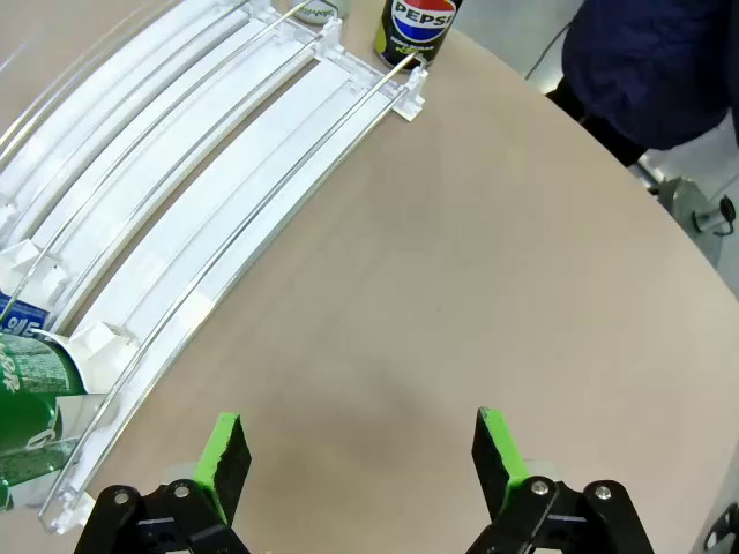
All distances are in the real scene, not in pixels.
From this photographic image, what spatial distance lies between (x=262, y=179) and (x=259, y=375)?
0.12 metres

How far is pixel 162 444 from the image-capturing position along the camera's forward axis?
218 mm

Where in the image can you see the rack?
[232,208]

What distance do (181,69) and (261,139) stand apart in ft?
0.31

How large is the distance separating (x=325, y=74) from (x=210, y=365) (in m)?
0.22

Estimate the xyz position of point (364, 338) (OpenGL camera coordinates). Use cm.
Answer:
(-0.4, -3.2, -25.3)

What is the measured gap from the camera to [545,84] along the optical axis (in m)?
1.50

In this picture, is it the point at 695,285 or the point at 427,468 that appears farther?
the point at 695,285

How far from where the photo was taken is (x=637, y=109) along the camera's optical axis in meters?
0.50

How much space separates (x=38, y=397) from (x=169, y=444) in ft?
0.36

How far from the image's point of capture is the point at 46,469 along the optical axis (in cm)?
14.1

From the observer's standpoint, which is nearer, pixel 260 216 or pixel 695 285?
pixel 260 216

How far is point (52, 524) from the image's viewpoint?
0.19 m

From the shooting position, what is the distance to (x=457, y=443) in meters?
0.25

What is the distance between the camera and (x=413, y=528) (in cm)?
23.3

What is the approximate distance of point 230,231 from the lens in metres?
0.25

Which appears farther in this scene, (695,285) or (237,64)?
(695,285)

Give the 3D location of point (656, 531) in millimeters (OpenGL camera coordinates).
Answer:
(255, -219, -261)
